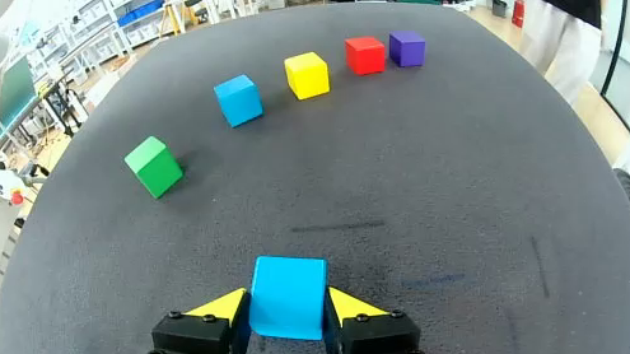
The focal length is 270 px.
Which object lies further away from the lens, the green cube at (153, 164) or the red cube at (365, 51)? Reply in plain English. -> Comparing how far the green cube at (153, 164) and the red cube at (365, 51) are from the camera, the farther is the red cube.
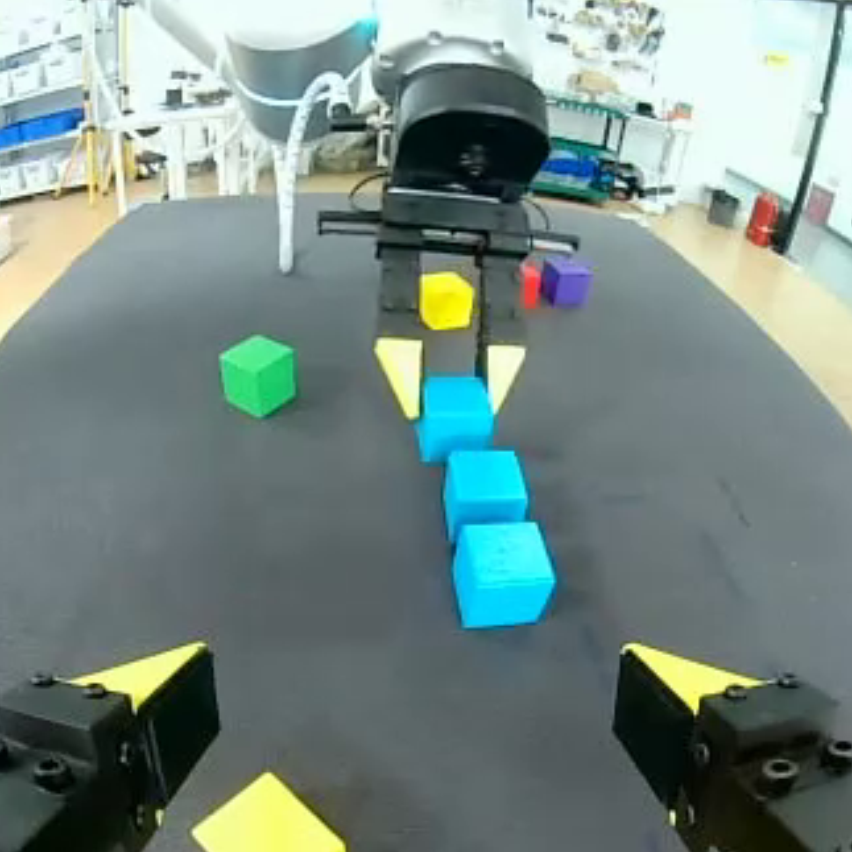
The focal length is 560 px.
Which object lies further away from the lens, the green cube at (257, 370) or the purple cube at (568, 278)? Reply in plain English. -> Comparing how far the green cube at (257, 370) and the purple cube at (568, 278) are from the camera, the farther is the purple cube.
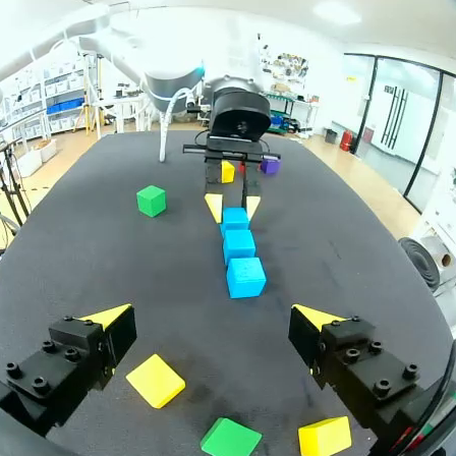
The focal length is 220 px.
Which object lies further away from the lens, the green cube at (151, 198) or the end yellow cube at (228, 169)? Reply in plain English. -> Comparing how far the green cube at (151, 198) and the end yellow cube at (228, 169) are from the camera, the farther is the end yellow cube.
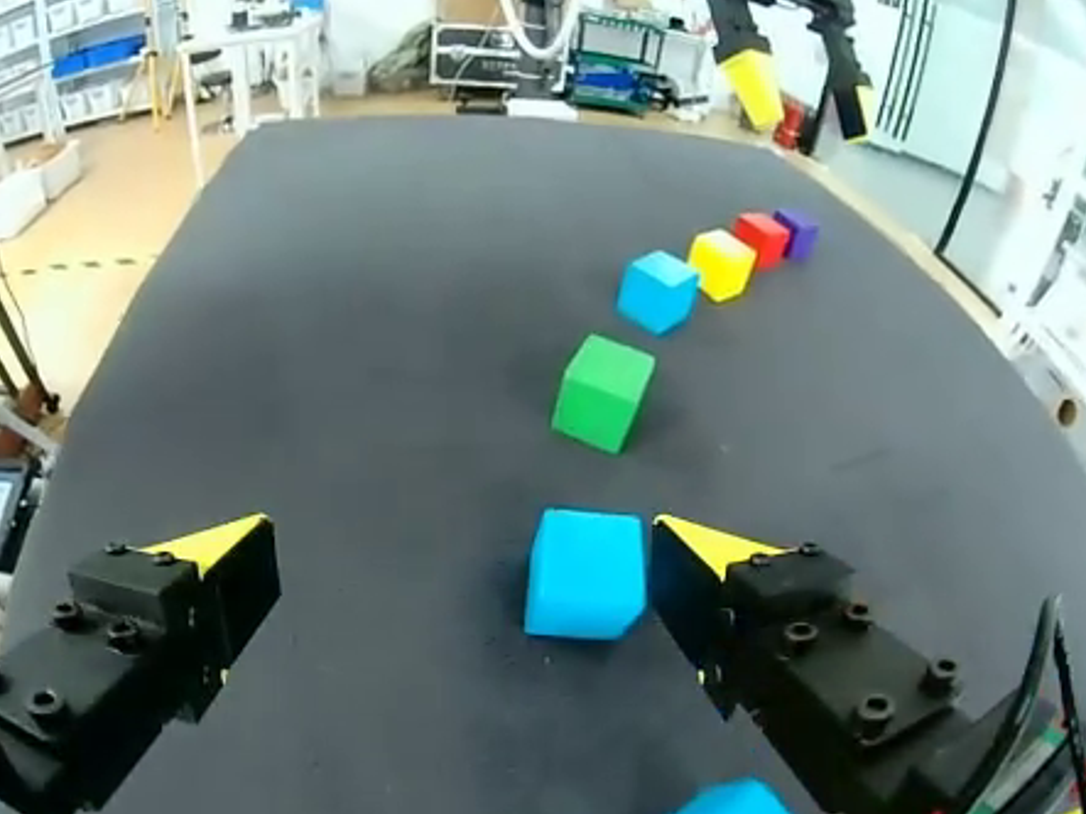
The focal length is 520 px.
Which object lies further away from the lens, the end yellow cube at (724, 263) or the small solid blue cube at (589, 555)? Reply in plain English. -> Comparing how far the end yellow cube at (724, 263) and the small solid blue cube at (589, 555) are from the camera, the farther is the end yellow cube.
